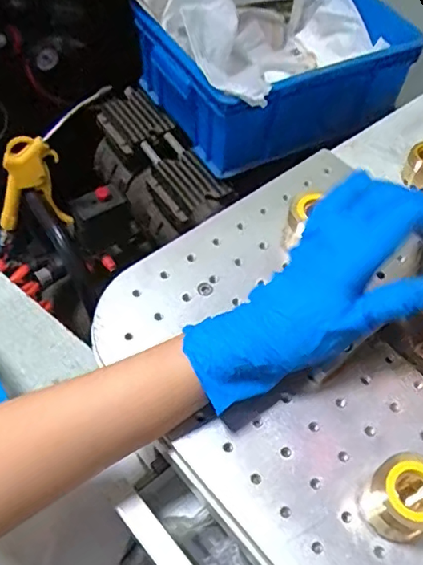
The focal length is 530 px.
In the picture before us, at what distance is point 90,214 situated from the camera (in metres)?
0.798

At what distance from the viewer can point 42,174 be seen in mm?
723

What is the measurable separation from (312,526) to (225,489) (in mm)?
54

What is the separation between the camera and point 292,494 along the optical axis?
0.978ft

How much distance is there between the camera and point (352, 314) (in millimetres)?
295

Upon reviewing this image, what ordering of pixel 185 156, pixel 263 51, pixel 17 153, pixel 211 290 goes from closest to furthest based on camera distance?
pixel 211 290, pixel 17 153, pixel 185 156, pixel 263 51

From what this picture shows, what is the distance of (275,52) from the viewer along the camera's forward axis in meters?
0.914

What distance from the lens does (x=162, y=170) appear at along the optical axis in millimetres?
788

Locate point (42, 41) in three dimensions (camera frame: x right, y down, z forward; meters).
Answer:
(-0.247, -0.349, 0.819)

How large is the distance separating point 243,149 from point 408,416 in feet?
1.594

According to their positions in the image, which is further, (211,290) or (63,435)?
(211,290)

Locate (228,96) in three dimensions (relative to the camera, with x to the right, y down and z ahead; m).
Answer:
(0.021, -0.223, 0.666)

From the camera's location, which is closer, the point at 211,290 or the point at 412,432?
the point at 412,432

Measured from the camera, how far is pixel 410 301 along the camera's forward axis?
29.4 centimetres

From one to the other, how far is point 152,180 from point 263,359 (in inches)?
21.07

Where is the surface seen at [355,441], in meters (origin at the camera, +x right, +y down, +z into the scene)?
(0.089, 0.098, 0.319)

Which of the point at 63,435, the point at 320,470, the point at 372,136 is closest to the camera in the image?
the point at 63,435

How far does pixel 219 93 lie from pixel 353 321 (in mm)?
451

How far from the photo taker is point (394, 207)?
309 millimetres

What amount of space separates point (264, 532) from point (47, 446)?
129 millimetres

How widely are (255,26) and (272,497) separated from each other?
0.802m

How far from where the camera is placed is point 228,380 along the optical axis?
11.69 inches

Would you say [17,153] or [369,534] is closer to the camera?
[369,534]
